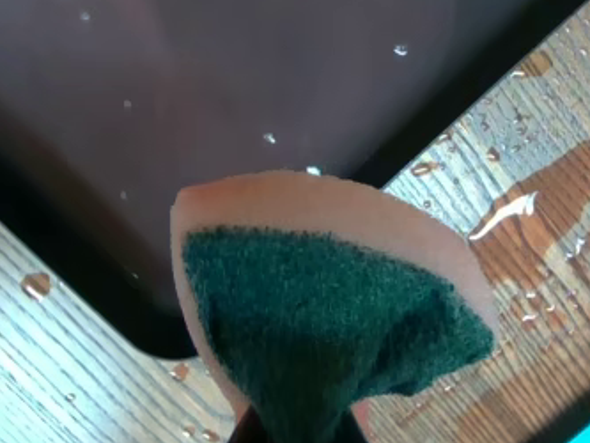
what depth is the spot at [353, 323] at
No need to be exact.
Answer:
Roughly 9 cm.
What's the z-distance of the spot at [287, 57] from the camera? No need to be exact.
Answer:
Roughly 25 cm.
Guess how far the spot at [298, 71] is from the lens. No need to be exact.
Answer:
Roughly 25 cm.
The spot at [537, 15] — depth? No need to be exact.
Answer:
Roughly 24 cm.
If you measured from the camera, would the spot at [523, 422] or the spot at [146, 332] be closer?
Answer:
The spot at [146, 332].
Estimate the distance from the camera to the spot at [417, 204]. No need to be exact.
Answer:
Roughly 27 cm.
Calculate the distance from the spot at [537, 15] to the spot at [417, 204]. No need to be exact.
Answer:
Roughly 10 cm.
